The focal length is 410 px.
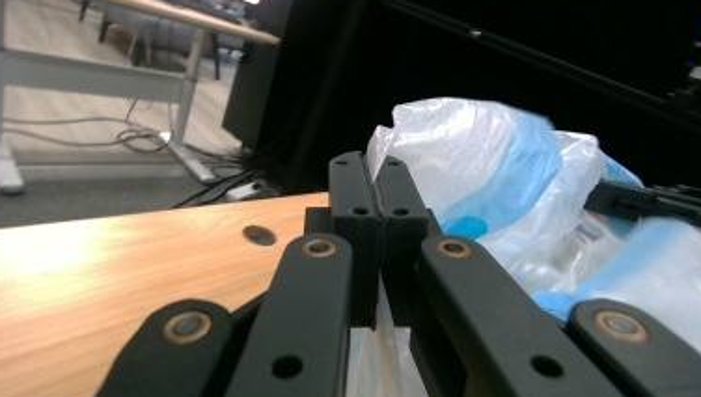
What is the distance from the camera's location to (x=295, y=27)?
1653mm

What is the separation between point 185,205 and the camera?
1.75 m

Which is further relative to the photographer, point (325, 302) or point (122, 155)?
point (122, 155)

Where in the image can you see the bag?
(504, 179)

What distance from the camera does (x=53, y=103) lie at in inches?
79.66

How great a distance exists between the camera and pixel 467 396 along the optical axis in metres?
0.06

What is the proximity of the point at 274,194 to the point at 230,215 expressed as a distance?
4.673 feet

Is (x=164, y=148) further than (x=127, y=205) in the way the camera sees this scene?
Yes

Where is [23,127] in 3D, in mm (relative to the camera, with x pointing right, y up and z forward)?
(-1447, 313, 1732)

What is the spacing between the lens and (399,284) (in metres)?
0.09

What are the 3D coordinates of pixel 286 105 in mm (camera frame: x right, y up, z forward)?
(-300, 431, 1867)

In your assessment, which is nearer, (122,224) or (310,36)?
(122,224)

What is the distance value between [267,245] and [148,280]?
17.2 centimetres

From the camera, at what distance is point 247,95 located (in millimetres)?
2044

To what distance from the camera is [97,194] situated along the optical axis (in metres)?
1.54

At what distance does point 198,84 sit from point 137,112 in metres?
1.07

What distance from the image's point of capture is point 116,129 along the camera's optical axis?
2.04m

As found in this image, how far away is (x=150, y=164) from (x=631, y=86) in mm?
1869
